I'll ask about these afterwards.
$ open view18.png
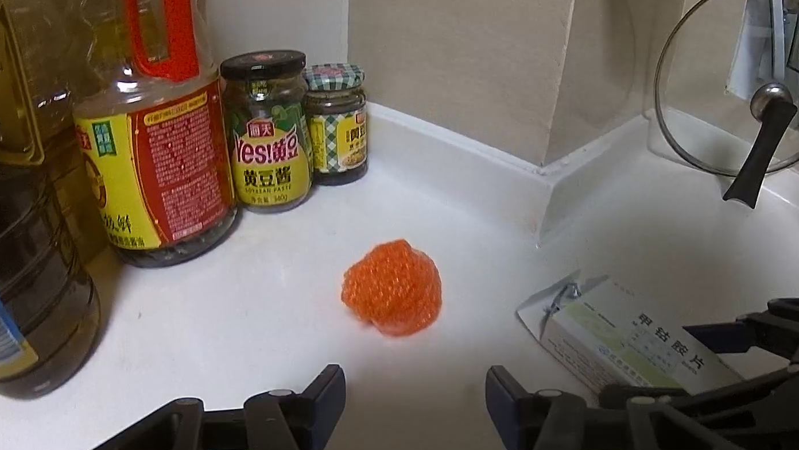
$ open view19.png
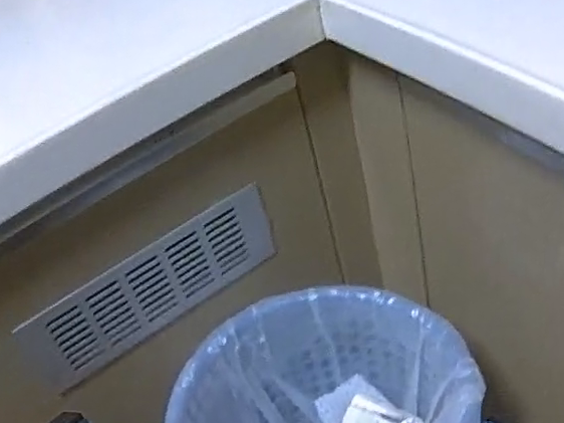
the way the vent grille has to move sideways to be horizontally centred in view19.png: right.
